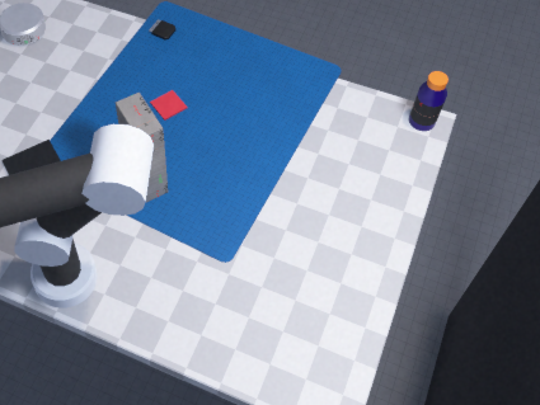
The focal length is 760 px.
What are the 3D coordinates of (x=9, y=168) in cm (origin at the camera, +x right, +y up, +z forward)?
(-43.1, 5.5, 121.4)

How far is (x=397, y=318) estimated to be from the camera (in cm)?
193.8

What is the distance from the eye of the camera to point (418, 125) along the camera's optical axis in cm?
130.7

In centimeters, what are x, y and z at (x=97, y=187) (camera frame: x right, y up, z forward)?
(-19.0, 1.6, 82.2)

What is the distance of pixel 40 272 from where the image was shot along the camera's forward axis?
1.091 metres

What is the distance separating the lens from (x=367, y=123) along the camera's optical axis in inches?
51.91

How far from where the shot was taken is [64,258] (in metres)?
0.977

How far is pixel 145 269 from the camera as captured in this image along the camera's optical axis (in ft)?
3.758

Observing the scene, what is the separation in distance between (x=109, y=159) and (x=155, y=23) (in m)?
0.643

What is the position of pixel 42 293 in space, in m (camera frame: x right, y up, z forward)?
(-0.329, -0.134, 1.077)

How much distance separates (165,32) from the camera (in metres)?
1.388

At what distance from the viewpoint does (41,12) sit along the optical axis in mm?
1366

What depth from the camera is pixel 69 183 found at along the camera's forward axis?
0.829m
